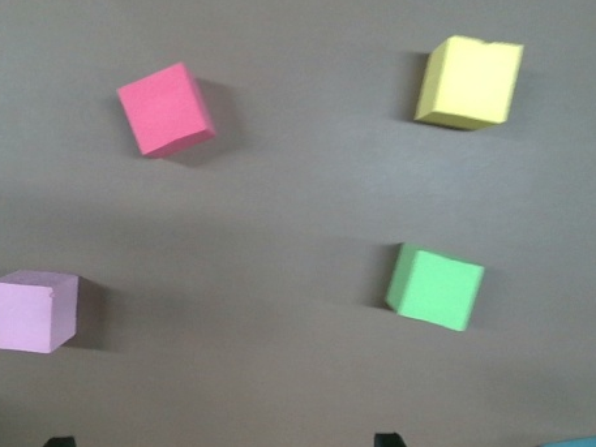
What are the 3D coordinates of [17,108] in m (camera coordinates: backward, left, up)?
(-0.478, 0.273, 0.112)

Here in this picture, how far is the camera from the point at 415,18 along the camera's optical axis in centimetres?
48.4

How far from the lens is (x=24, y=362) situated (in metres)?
0.497

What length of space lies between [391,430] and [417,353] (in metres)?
0.086

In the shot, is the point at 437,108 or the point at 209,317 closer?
the point at 437,108

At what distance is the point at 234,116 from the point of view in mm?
485

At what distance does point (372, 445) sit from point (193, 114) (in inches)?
15.01

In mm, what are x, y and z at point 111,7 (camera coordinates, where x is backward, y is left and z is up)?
(-474, 176, 203)

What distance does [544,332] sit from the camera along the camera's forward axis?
1.675 feet

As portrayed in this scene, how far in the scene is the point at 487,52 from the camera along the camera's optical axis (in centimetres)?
43.4

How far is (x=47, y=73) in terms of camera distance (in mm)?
477

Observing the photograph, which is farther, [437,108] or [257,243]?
[257,243]

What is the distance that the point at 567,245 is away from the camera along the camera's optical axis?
1.654ft

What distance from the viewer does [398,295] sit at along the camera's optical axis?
0.467 m

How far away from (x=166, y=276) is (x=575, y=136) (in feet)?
1.356

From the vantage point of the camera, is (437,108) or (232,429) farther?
(232,429)

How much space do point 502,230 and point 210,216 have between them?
11.14 inches

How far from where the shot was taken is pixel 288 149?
489 millimetres

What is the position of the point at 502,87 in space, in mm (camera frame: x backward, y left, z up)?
(-436, -168, 111)

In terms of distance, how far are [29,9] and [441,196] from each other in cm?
43.1

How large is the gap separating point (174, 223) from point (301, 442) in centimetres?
26.1
